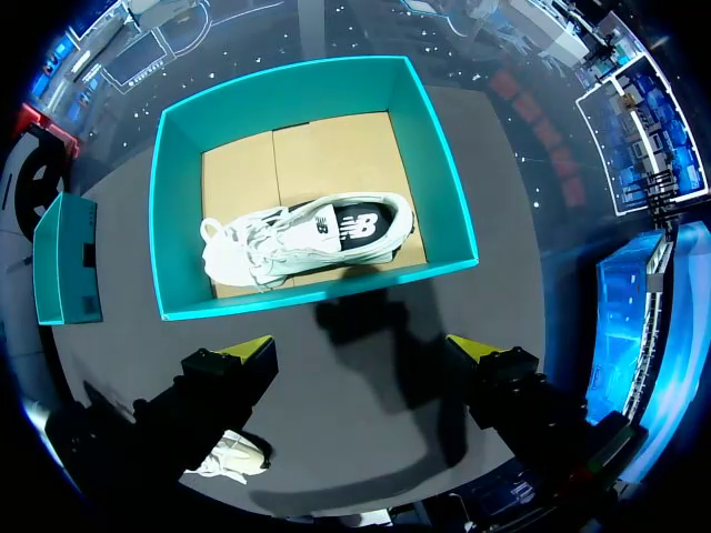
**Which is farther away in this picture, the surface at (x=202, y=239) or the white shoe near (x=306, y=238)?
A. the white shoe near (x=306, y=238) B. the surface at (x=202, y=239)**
B.

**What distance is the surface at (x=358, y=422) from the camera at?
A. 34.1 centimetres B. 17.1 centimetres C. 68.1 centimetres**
A.

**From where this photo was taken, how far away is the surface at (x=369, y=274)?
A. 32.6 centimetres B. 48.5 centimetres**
A.

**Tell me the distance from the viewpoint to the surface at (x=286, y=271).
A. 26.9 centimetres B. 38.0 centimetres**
A.

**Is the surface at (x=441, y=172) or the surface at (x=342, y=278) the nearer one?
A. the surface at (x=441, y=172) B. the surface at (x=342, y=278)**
A.

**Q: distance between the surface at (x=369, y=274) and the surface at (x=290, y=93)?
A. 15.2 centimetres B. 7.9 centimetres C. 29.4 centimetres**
C.

